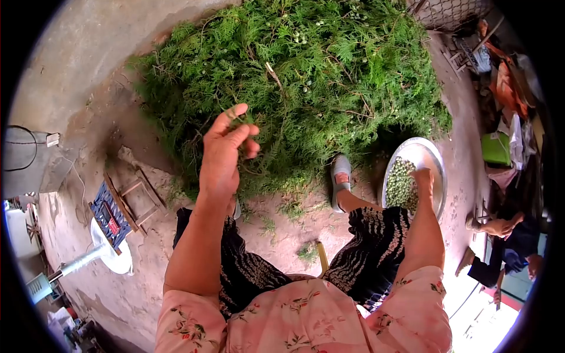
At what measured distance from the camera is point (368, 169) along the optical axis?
73.4 cm

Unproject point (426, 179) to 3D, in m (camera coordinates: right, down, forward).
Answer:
(0.385, 0.009, 0.355)

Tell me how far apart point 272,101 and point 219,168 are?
1.170 feet

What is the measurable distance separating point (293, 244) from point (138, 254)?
0.840 meters

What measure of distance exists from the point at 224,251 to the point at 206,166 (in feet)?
0.644

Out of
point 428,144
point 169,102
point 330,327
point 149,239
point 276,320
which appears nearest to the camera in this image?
point 330,327

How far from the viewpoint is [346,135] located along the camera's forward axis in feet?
2.127

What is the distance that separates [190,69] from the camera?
0.443m

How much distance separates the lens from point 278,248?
0.732 m

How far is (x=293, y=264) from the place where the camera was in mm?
733

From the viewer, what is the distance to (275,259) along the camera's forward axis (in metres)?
0.731

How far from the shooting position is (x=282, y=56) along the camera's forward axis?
0.438 m

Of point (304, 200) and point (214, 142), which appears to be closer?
point (214, 142)

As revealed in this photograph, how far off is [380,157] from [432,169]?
0.315 meters

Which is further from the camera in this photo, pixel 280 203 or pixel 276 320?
pixel 280 203

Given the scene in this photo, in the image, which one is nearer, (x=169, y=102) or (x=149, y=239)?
(x=169, y=102)

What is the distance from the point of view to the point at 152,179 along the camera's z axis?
0.697 meters

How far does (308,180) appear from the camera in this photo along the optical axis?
0.722 metres

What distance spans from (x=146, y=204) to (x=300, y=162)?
0.757 metres

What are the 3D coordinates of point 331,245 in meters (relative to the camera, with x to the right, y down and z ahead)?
(0.236, 0.311, 0.742)

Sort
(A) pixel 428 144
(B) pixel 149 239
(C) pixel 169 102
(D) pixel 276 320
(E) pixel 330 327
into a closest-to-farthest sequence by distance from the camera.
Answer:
1. (E) pixel 330 327
2. (D) pixel 276 320
3. (C) pixel 169 102
4. (A) pixel 428 144
5. (B) pixel 149 239

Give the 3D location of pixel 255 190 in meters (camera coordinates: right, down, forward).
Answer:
(-0.093, 0.058, 0.718)

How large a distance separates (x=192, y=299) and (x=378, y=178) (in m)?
0.836
